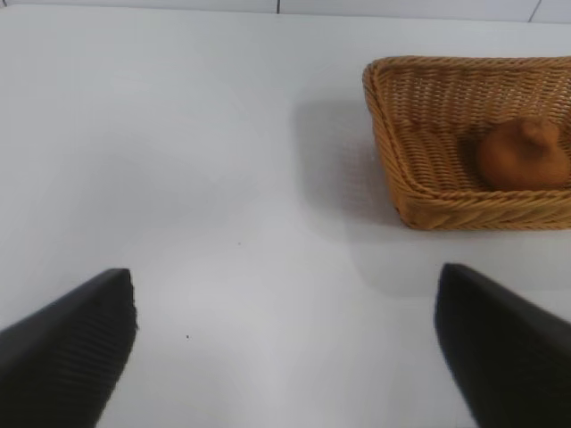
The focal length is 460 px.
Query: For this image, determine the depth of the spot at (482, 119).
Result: 20.5 inches
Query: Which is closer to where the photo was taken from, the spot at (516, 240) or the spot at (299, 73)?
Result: the spot at (516, 240)
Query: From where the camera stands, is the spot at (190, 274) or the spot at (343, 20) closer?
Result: the spot at (190, 274)
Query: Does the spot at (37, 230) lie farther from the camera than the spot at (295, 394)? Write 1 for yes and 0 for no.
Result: 1
